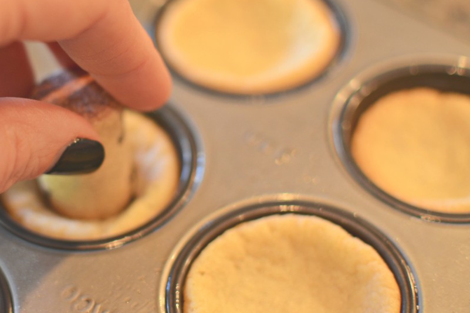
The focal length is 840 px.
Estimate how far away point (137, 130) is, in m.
0.187
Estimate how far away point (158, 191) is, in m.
0.174
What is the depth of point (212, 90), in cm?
19.0
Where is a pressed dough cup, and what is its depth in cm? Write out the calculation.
Location: (248, 33)
Edge pixels: (156, 31), (340, 35)
Span in pixels = √((340 - 156)² + (35 - 31)²) = 184 px
True span ≈ 4.6 cm
Distance from the camera = focal length · true span / span in pixels = 840 · 4.6 / 184 = 21.0 cm
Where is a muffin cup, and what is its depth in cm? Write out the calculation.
Location: (177, 201)
Edge pixels: (29, 241), (200, 153)
Span in pixels = √((200 - 29)² + (241 - 153)²) = 192 px
True span ≈ 3.9 cm
Distance from the camera = focal length · true span / span in pixels = 840 · 3.9 / 192 = 17.1 cm
